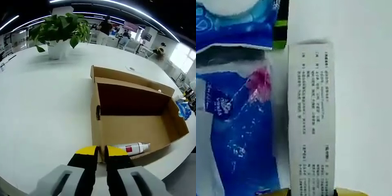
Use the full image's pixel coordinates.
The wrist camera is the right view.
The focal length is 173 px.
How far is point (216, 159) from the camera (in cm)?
9.1
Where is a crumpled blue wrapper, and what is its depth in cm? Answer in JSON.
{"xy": [217, 142], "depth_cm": 9.2}
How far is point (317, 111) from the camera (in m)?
0.099
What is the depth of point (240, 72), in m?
0.112
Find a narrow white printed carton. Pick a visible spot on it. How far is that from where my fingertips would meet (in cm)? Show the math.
Where the fingertips would meet: at (327, 184), depth ≈ 12.8 cm
Narrow white printed carton: at (311, 130), depth ≈ 10.0 cm
Ahead = object depth − fingertip depth = 10.0 − 12.8 = -2.8 cm
Right of the fingertips ≈ -1.2 cm
Down from the fingertips ≈ -4.6 cm
Straight-line distance = √(ahead² + right² + down²) = √((-2.8)² + (-1.2)² + (-4.6)²) = 5.5 cm
